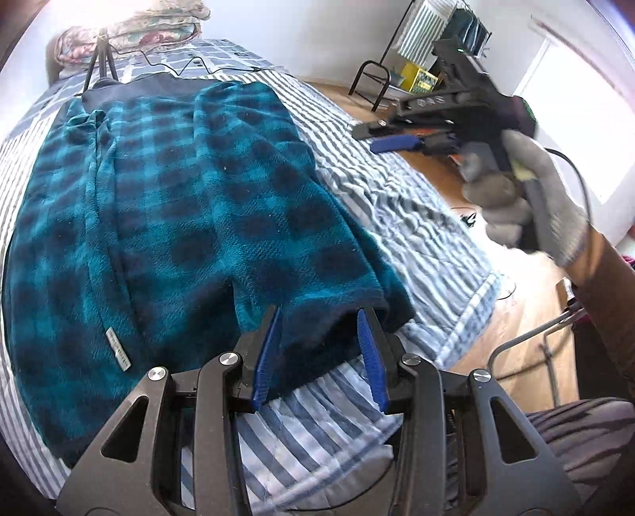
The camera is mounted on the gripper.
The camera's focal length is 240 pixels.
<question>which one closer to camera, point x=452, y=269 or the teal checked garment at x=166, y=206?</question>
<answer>The teal checked garment at x=166, y=206.</answer>
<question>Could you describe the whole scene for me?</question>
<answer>A bed with a striped sheet holds a spread-out plaid garment, with folded bedding and a small tripod at the far end. A gloved hand on the right holds a dark gripper with blue tips, and a similar pair of jaws reaches in from the bottom. Behind them are a wooden floor, a bright window and a rack with clothes hanging on it.</answer>
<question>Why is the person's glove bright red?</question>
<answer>The glove isn't red; it is grey and white.</answer>
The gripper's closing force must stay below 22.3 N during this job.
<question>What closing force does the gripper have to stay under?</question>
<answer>It has to stay below 22.3 N.</answer>
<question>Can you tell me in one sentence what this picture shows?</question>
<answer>A teal and dark checked garment lies on a striped bed while a person wearing a glove holds up a handheld gripper, with another gripper's jaws in the foreground.</answer>
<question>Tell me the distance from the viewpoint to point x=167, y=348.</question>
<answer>14.4 cm.</answer>
